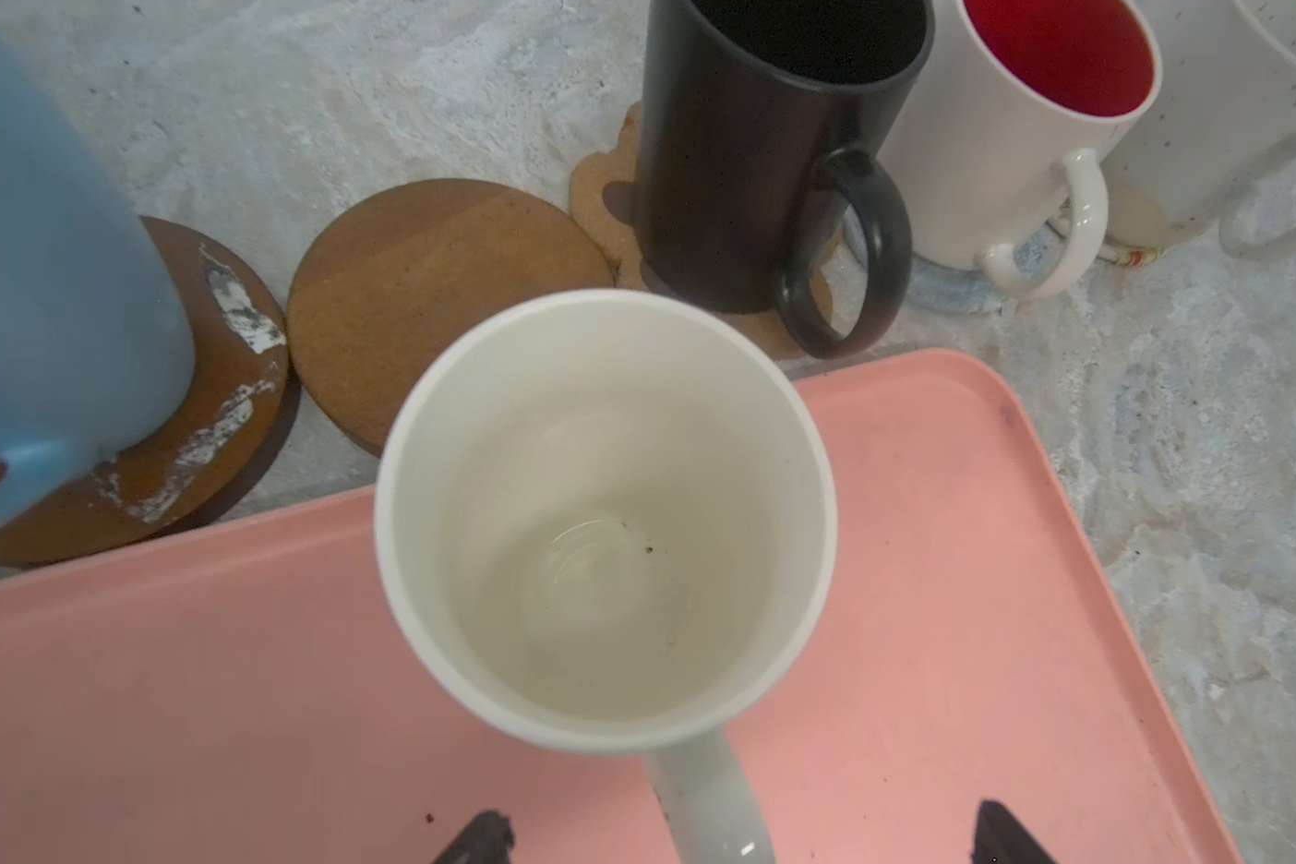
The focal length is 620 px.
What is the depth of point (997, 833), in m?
0.086
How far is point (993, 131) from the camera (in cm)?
21.9
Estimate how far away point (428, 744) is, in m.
0.183
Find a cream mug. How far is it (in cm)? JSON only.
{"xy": [608, 533], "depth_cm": 21.1}
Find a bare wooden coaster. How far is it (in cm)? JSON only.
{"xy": [434, 274], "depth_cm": 22.1}
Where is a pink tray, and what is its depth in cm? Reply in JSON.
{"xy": [147, 733], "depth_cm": 16.9}
